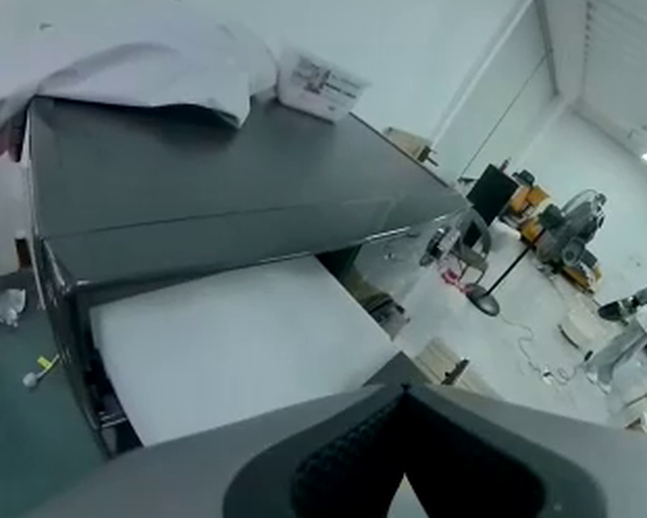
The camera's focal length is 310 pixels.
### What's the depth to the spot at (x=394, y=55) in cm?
About 127.6 cm.

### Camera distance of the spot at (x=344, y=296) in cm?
About 25.6 cm.

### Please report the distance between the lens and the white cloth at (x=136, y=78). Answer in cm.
About 23.3 cm.

